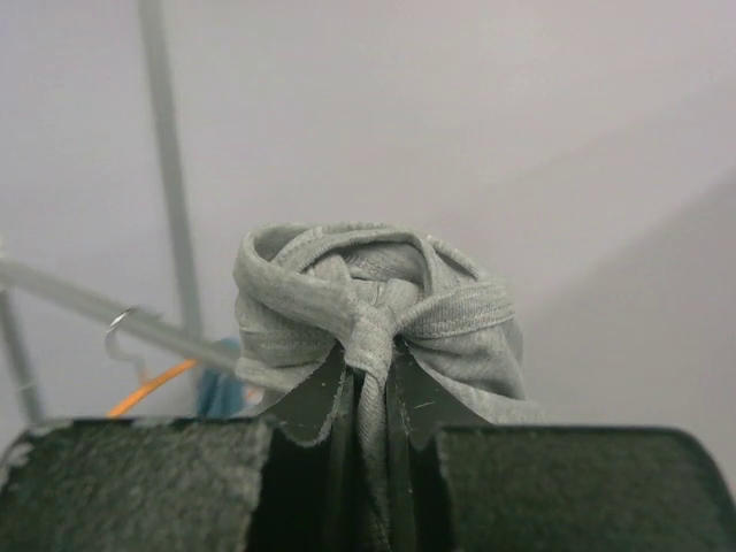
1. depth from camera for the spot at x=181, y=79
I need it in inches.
around 19.4in
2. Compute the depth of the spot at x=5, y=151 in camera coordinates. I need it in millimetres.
around 601mm
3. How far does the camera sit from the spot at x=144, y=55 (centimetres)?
around 50.1cm
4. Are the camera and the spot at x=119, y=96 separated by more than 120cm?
nope
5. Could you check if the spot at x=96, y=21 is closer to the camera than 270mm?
nope
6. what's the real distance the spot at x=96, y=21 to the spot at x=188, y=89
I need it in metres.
around 0.140m
